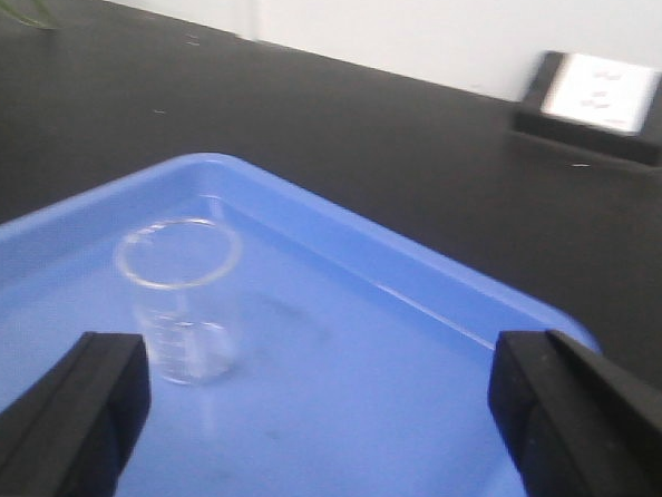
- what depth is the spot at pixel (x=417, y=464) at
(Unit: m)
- The spot at pixel (x=417, y=464) appears at a camera distance of 0.264 m.
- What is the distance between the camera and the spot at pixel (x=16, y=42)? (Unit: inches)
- The spot at pixel (x=16, y=42) lies at roughly 29.3 in from the camera.
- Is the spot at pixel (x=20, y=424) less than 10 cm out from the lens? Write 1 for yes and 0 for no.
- 1
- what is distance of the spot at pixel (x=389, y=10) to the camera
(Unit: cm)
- The spot at pixel (x=389, y=10) sits 70.1 cm from the camera.
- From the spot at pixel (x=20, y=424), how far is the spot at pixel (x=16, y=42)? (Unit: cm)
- The spot at pixel (x=20, y=424) and the spot at pixel (x=16, y=42) are 83.0 cm apart.
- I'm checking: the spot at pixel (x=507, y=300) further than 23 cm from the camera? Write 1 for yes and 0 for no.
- 1
